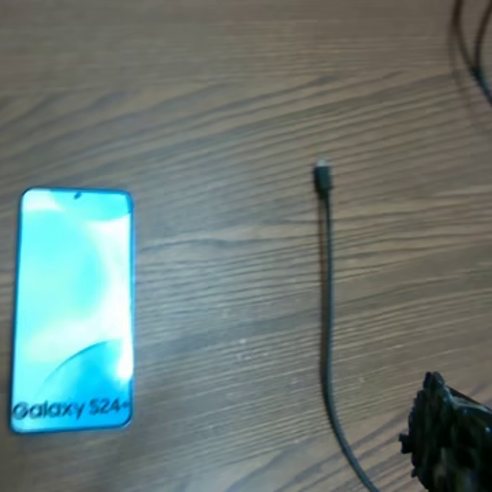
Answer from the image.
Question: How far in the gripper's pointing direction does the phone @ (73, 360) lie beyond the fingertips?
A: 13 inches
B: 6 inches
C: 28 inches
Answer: B: 6 inches

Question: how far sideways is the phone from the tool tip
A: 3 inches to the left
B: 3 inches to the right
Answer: A: 3 inches to the left

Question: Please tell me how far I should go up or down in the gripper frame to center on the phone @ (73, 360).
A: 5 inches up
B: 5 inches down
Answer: B: 5 inches down

